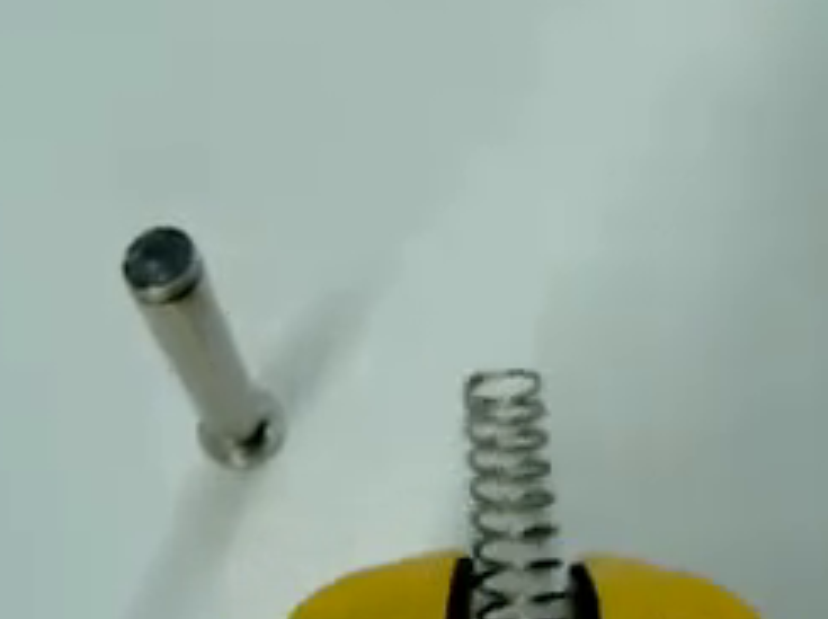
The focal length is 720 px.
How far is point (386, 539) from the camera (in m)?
0.124
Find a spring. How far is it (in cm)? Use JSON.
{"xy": [522, 593], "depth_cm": 11.8}
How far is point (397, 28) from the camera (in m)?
0.227
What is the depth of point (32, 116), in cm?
18.5
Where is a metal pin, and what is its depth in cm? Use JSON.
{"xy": [238, 417], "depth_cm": 12.2}
